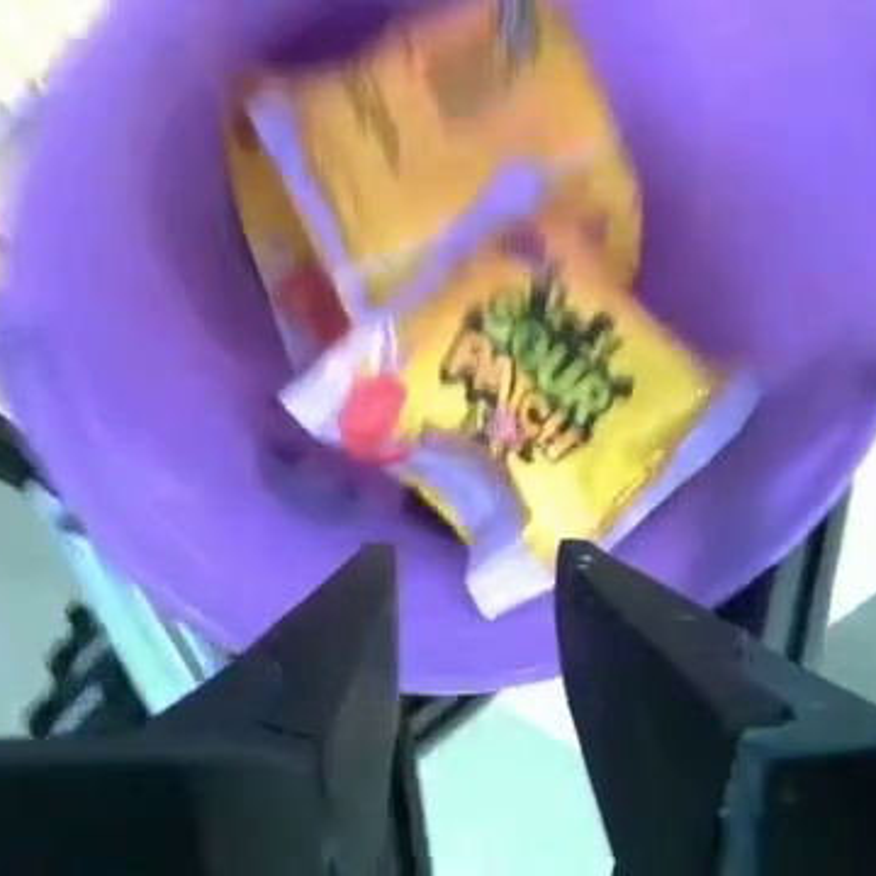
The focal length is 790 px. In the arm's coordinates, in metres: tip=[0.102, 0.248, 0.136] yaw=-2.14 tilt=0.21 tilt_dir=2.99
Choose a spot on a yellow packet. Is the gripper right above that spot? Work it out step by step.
Yellow packet: at (521, 392)
Spot straight below the gripper: (411, 248)
Offset right in the image ≈ 0.015 m
Offset up in the image ≈ -0.002 m
Image right, in the arm's axes = (cos(yaw), sin(yaw)) = (cos(-2.14), sin(-2.14)) = (-0.539, -0.842)
Image up, in the arm's axes = (-sin(yaw), cos(yaw)) = (0.842, -0.539)
Move = offset right × image right + offset up × image up = 0.015 × (-0.539, -0.842) + (-0.002) × (0.842, -0.539) = (-0.010, -0.012) m
Target = tip + move = (0.102, 0.248) + (-0.010, -0.012) = (0.092, 0.236) m
Distance to move = √((-0.010)² + (-0.012)²) = 0.016 m
Lined up (within 0.02 m)? 0.016 < 0.02, so yes
